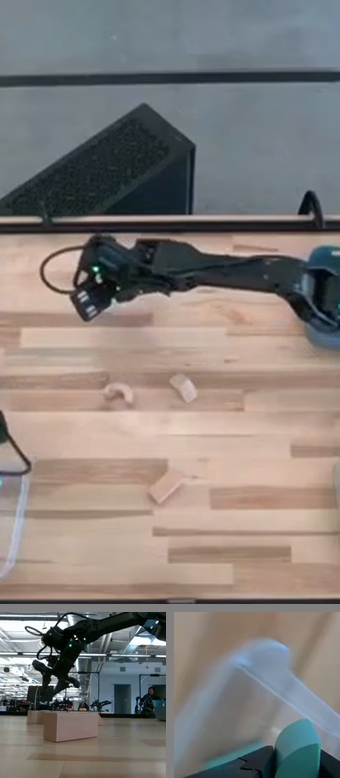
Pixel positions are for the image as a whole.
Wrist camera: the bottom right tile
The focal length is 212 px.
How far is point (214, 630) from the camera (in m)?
0.158
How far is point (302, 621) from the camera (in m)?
0.193
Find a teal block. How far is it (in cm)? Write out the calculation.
Position in the image: (296, 767)
Endpoints: (277, 768), (318, 769)
Span in pixels = √((318 − 277)² + (769 − 768)²) = 41 px
True span ≈ 1.6 cm
Distance from the camera = focal length × true span ÷ span in pixels = 212 × 1.6 ÷ 41 = 8.3 cm
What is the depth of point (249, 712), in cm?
19.1
